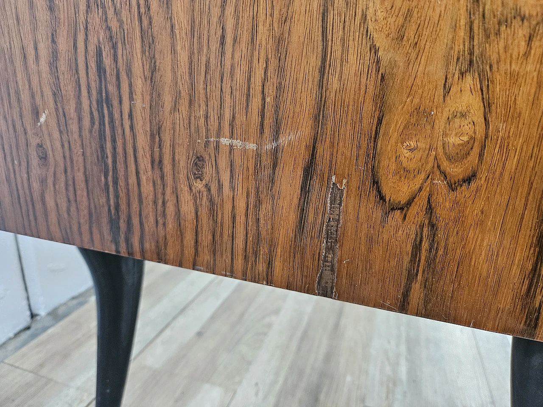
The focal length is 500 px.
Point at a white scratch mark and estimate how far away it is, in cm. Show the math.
Pixel: (234, 143)
Endpoints: (205, 139), (256, 147)
Size in pixels = √((256 − 205)² + (147 − 139)²) = 52 px
Real size ≈ 4.0 cm
Distance from the camera = focal length × real size ÷ size in pixels = 500 × 4.0 ÷ 52 = 38.5 cm
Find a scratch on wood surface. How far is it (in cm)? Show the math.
Pixel: (331, 241)
Endpoints: (325, 296), (334, 177)
Size in pixels = √((334 − 325)² + (296 − 177)²) = 119 px
Real size ≈ 9.1 cm
Distance from the camera = focal length × real size ÷ size in pixels = 500 × 9.1 ÷ 119 = 38.2 cm
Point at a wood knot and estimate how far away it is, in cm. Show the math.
Pixel: (461, 132)
Endpoints: (456, 186), (468, 76)
Size in pixels = √((468 − 456)² + (186 − 76)²) = 111 px
Real size ≈ 7.5 cm
Distance from the camera = focal length × real size ÷ size in pixels = 500 × 7.5 ÷ 111 = 33.8 cm
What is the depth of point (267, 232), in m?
0.395
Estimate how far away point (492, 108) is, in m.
0.332
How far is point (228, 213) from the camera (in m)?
0.402
